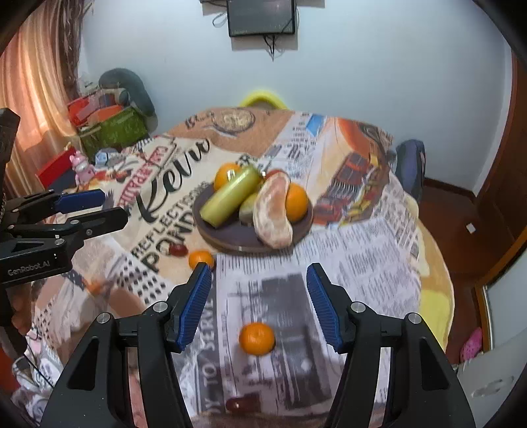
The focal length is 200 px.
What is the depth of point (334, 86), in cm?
101.1
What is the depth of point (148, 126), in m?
1.443
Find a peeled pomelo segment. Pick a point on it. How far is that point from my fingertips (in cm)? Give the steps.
Where the fingertips would meet: at (259, 274), depth ~ 12.9 cm
Peeled pomelo segment: at (273, 227), depth ~ 25.5 cm
Ahead = object depth - fingertip depth = 25.5 - 12.9 = 12.6 cm
Right of the fingertips ~ 1.9 cm
Down from the fingertips ~ -2.4 cm
Total distance = sqrt(ahead**2 + right**2 + down**2) = sqrt(12.6**2 + 1.9**2 + (-2.4)**2) = 13.0 cm
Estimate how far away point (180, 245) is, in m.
0.277
